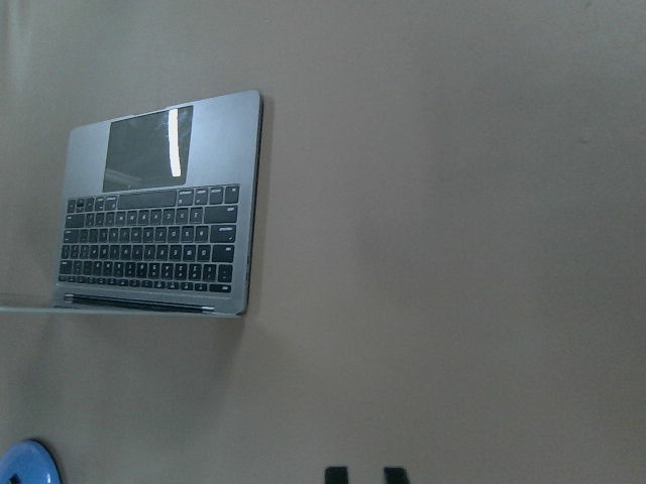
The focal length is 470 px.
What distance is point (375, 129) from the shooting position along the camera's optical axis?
0.351 m

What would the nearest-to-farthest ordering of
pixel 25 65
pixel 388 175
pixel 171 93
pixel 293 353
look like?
pixel 388 175 < pixel 293 353 < pixel 171 93 < pixel 25 65

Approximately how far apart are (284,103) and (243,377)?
0.234m

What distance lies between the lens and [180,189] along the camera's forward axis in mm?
444

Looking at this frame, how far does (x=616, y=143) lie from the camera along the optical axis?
0.270 metres

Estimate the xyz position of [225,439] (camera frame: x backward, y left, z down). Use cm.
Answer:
(-38.6, 8.1, 16.5)

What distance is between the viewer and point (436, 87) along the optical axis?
1.085 ft

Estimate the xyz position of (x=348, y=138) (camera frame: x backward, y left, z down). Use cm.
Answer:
(-36.2, -2.0, -7.9)

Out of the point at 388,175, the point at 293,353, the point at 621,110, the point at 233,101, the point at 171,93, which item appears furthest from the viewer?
the point at 171,93

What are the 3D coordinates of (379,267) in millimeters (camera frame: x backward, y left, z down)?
(-335, -40, 20)

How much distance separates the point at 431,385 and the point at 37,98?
61.6 centimetres

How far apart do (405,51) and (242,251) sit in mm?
204

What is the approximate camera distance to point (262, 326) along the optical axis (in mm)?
382

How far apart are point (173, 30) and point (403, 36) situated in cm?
27.0

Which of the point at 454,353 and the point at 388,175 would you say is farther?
the point at 388,175

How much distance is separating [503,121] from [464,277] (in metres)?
0.105

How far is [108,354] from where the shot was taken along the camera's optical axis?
0.474 metres

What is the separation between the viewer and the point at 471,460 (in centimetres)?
28.8

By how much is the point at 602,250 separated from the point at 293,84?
0.875 feet

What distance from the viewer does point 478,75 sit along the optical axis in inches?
12.46

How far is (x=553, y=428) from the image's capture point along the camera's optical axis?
0.881 ft

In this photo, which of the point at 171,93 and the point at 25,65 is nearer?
the point at 171,93

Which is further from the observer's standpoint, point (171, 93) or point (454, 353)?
point (171, 93)
